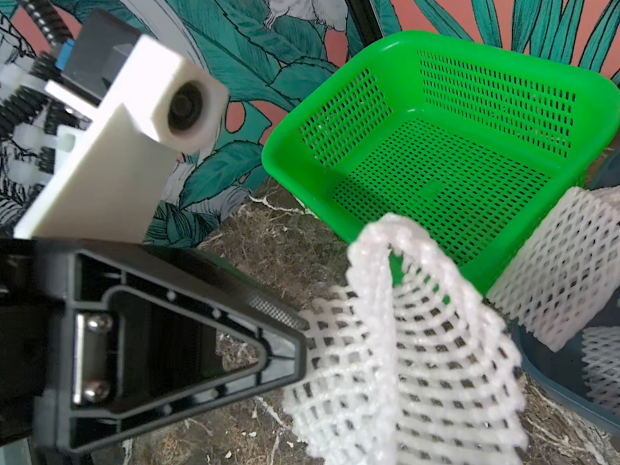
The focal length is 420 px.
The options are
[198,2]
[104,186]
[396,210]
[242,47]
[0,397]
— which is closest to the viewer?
[0,397]

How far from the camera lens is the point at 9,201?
61.7cm

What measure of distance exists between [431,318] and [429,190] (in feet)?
1.25

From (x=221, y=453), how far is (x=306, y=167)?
334mm

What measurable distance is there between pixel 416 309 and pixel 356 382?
0.03 metres

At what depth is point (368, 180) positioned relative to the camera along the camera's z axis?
0.57 m

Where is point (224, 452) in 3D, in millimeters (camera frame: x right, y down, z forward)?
(-84, 209, 435)

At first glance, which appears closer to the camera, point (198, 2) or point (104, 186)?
point (104, 186)

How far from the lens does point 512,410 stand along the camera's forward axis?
4.33 inches

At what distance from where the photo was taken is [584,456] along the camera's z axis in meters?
0.27

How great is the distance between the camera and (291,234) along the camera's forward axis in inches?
23.17

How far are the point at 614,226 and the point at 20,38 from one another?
25.01 inches

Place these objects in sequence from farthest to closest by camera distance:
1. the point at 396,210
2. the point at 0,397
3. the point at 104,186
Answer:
1. the point at 396,210
2. the point at 104,186
3. the point at 0,397

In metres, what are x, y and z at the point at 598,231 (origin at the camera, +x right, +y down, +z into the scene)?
(0.191, -0.002, 0.248)

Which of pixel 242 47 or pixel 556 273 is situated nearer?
pixel 556 273

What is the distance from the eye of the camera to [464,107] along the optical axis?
52.6cm

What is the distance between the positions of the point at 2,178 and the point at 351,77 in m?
0.44

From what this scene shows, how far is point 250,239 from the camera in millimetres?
629

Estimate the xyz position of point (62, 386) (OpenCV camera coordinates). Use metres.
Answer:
(-0.073, 0.044, 0.142)

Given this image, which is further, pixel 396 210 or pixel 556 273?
pixel 396 210

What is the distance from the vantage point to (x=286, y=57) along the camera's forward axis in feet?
2.39

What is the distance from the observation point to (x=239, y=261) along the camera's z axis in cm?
61.0

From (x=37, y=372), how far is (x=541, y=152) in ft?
1.51
